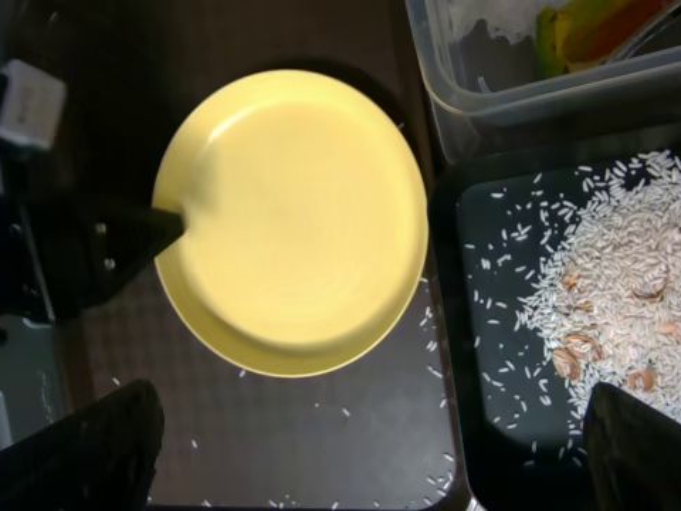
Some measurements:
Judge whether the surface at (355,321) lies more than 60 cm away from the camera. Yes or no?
no
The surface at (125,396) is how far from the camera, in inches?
3.7
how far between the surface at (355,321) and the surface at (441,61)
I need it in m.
0.165
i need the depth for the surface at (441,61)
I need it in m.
0.168
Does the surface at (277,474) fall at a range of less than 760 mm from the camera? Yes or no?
yes
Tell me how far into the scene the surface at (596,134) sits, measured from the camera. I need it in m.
0.231
